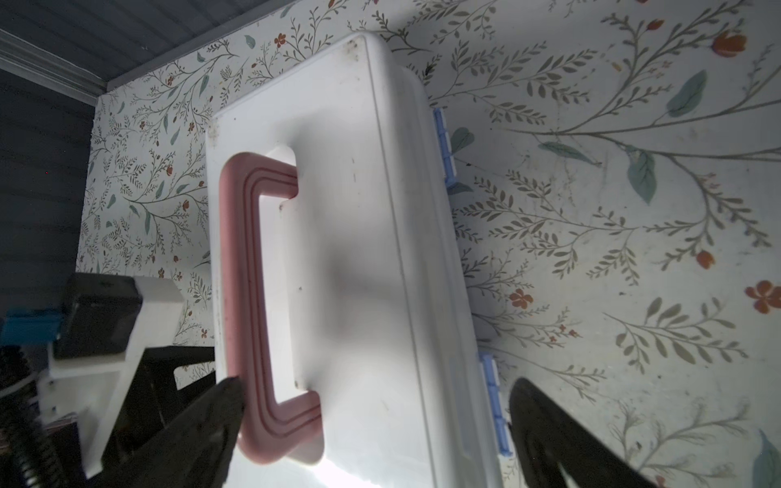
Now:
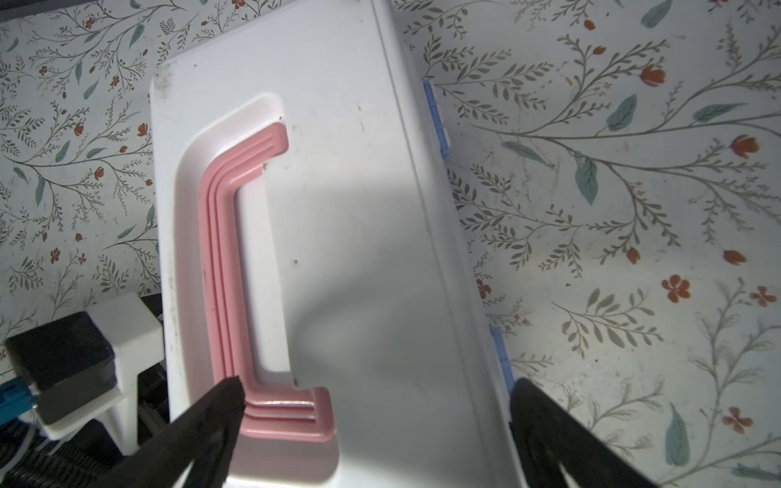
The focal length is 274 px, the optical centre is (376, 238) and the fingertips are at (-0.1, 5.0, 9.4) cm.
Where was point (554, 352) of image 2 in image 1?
[607, 366]
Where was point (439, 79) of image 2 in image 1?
[468, 85]
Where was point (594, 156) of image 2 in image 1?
[651, 149]
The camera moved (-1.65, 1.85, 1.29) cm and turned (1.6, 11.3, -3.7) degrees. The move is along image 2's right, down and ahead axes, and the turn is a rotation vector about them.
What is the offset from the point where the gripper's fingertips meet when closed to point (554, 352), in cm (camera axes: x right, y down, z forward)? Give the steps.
In image 1: (607, 366)
Lens distortion: small
Corrected for the turn = (607, 366) rotated by (-1.6, -11.3, 3.7) degrees = (522, 370)
Parallax in x = 522 - 554 = -32 px
Pixels from centre = 522 - 376 = 146 px
Depth = (focal length * move right - pixels from centre * move ahead) / parallax = (274 * (-1.65) - 146 * 1.29) / (-32) = (-452.1 - 188.34) / (-32) = -640.44 / (-32) = 20.0 cm
Right of the camera: about 13.1 cm
Down from the camera: about 7.9 cm
Offset = (right, down, depth) - fingertips = (13.1, 7.9, 20.0) - (-0.1, 5.0, 9.4) = (13.2, 2.9, 10.6) cm
Between the fingers? no
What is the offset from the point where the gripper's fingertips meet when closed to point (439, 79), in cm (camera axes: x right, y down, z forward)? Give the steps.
In image 1: (468, 85)
Lens distortion: small
Corrected for the turn = (468, 85) rotated by (-1.6, -11.3, 3.7) degrees = (419, 106)
Parallax in y = 106 - 79 = 27 px
Pixels from centre = 106 - 238 = -132 px
Depth = (focal length * move down - pixels from centre * move ahead) / parallax = (274 * 1.85 - (-132) * 1.29) / 27 = (506.9 - (-170.28)) / 27 = 677.18 / 27 = 25.1 cm
Right of the camera: about 5.9 cm
Down from the camera: about -13.6 cm
Offset = (right, down, depth) - fingertips = (5.9, -13.6, 25.1) - (-0.1, 5.0, 9.4) = (6.0, -18.6, 15.7) cm
Between the fingers? no
